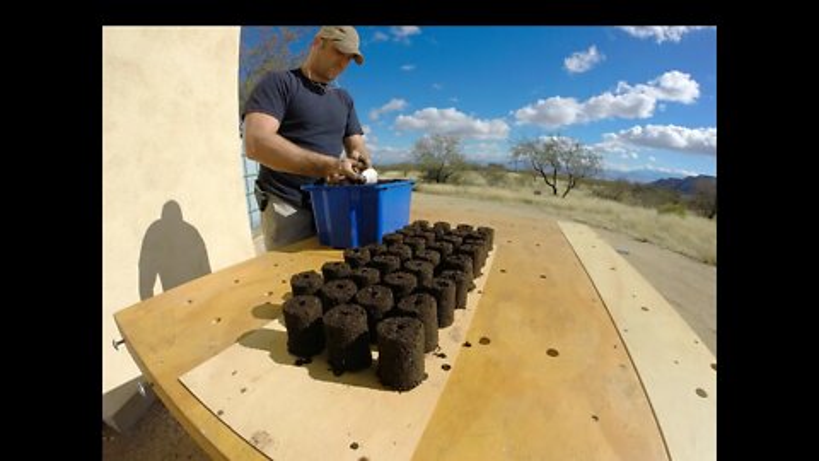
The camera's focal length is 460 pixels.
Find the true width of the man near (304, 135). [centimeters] around 56.9 cm
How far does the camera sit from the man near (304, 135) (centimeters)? around 202.9 cm
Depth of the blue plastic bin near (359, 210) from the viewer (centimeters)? around 182.4 cm
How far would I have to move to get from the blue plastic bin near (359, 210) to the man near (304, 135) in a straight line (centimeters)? around 47.3 cm
